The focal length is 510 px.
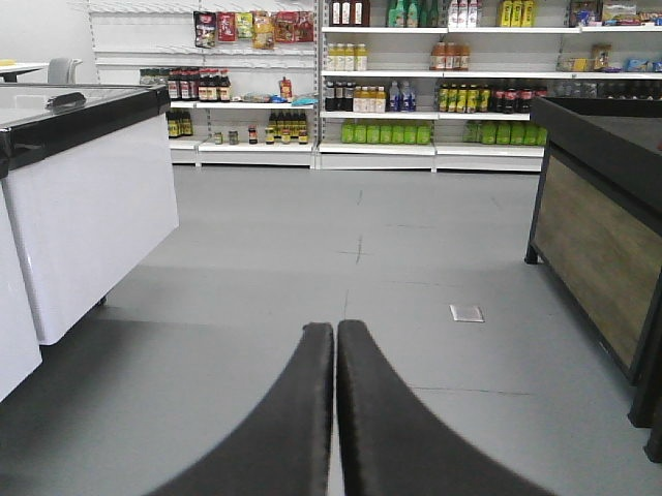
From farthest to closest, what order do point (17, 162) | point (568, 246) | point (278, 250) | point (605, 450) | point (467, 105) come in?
1. point (467, 105)
2. point (278, 250)
3. point (568, 246)
4. point (605, 450)
5. point (17, 162)

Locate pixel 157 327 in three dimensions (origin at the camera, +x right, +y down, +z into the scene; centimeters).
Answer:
(-62.5, 35.4, 190.6)

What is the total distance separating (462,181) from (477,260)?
1394 mm

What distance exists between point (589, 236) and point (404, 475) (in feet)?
6.311

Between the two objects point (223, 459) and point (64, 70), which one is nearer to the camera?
point (223, 459)

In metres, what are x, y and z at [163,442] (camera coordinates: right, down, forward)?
(-0.435, 0.565, 1.382)

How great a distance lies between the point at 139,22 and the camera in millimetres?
4127

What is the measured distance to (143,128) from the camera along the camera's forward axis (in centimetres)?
162.7

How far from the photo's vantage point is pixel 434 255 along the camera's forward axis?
2518mm

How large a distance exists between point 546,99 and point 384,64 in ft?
7.183

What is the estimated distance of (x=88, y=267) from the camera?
1.371 m

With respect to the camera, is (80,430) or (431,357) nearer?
(80,430)

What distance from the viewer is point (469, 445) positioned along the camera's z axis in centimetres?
7.0

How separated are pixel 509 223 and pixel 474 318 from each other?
1.134m

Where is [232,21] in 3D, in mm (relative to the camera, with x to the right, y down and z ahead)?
(-740, -1646, 4034)

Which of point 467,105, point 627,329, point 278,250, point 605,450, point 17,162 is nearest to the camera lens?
point 17,162

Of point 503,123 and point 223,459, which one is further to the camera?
point 503,123

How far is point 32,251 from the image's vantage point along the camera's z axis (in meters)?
1.144

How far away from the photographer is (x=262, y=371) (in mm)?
1662

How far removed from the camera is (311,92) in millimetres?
4234

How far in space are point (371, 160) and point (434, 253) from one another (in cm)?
160.5

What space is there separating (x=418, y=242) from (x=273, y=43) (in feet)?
7.482

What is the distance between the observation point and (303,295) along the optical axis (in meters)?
2.138
